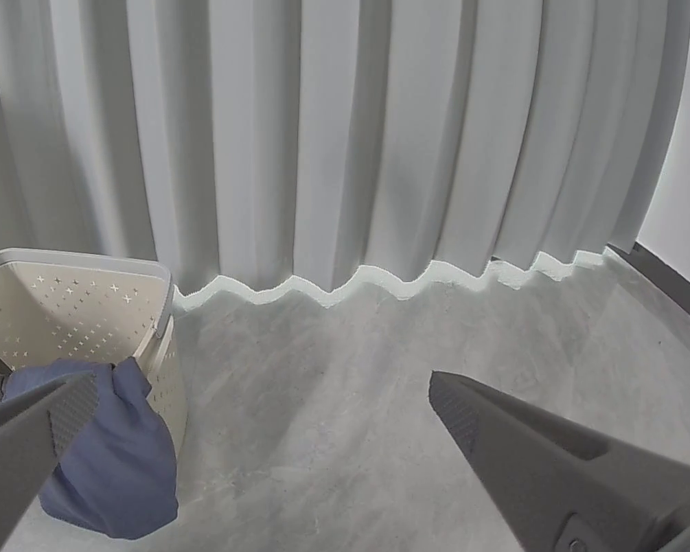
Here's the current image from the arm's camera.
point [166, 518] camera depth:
40.8 centimeters
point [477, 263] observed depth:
111.2 centimeters
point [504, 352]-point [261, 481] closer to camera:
Point [261, 481]
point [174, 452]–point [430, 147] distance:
80.9 centimeters
